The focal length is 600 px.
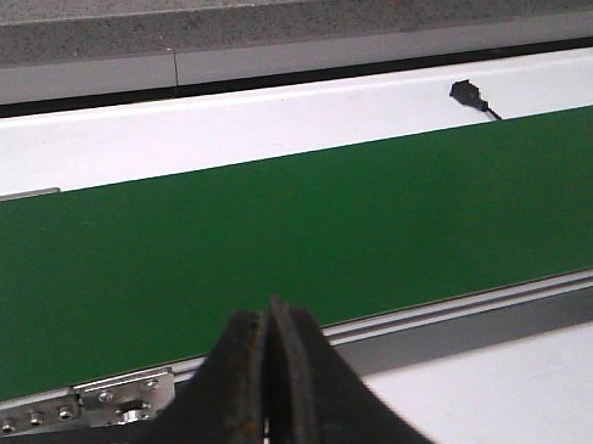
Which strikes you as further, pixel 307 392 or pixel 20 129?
pixel 20 129

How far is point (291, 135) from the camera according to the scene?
0.570m

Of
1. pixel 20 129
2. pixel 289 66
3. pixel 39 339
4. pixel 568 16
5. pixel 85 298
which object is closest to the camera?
pixel 39 339

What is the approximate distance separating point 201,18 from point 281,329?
1.586 feet

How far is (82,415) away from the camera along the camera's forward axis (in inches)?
12.61

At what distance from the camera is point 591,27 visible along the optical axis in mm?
688

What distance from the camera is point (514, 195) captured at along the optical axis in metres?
0.430

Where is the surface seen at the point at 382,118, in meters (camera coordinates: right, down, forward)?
(0.085, -0.103, 0.596)

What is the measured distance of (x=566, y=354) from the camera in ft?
1.397

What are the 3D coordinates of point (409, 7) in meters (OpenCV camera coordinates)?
(0.110, -0.210, 0.590)

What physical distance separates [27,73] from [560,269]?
18.46 inches

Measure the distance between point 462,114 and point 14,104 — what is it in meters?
0.437

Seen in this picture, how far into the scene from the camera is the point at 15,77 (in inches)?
21.15

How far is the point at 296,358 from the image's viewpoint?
0.097 metres

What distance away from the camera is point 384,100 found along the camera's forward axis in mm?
616

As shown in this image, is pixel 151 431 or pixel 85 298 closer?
pixel 151 431

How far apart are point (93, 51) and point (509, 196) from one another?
0.377 metres

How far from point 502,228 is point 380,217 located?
0.081 meters

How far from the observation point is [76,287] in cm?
35.3

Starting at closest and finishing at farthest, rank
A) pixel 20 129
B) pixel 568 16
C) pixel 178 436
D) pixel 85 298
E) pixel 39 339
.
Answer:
pixel 178 436 < pixel 39 339 < pixel 85 298 < pixel 20 129 < pixel 568 16

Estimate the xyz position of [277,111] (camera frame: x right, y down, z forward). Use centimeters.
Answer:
(-1.9, -11.1, 59.3)

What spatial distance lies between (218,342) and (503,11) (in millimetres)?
616

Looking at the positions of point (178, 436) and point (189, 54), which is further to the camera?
point (189, 54)
